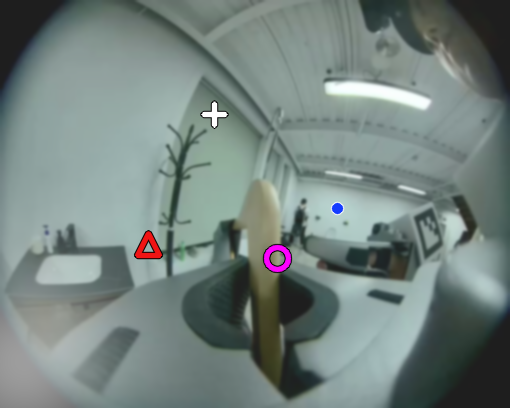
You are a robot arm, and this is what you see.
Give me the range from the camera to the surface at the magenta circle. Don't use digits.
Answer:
Eight centimetres
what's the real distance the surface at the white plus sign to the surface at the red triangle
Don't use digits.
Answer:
One hundred sixty-two centimetres
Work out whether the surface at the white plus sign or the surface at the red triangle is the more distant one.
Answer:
The surface at the white plus sign
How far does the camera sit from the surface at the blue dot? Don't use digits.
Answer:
Four hundred eight centimetres
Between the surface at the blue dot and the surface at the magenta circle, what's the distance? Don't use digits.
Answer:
Five hundred seven centimetres
